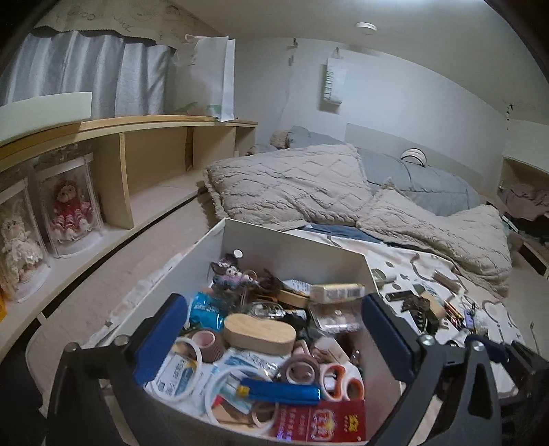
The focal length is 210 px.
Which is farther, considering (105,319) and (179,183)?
(179,183)

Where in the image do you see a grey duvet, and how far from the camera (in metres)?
(422,178), 0.839 metres

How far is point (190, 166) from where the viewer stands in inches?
42.33

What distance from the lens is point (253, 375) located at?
19.0 centimetres

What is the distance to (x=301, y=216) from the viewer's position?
655 mm

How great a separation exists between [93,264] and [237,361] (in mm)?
409

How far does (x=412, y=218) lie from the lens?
0.630 metres

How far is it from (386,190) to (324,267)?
0.693 meters

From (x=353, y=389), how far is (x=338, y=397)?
0.108ft

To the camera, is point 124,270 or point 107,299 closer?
point 107,299

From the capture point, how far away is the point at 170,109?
74.3cm

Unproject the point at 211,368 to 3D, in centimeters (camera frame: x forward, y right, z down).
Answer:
(18.4, -6.4, 14.1)

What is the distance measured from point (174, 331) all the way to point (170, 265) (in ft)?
1.047

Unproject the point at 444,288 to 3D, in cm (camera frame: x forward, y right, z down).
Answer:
(42.6, 48.0, 14.8)

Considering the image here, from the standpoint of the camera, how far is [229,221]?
1.210 feet

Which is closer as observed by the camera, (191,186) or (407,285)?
(407,285)

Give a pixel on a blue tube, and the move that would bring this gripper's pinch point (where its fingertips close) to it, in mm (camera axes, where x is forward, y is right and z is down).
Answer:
(280, 395), offset (31, 8, 120)

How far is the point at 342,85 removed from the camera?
0.920 meters

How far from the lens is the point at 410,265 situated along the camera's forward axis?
496mm

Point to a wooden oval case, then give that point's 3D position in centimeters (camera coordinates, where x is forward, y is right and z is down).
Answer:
[260, 333], at (23.0, -1.4, 11.7)
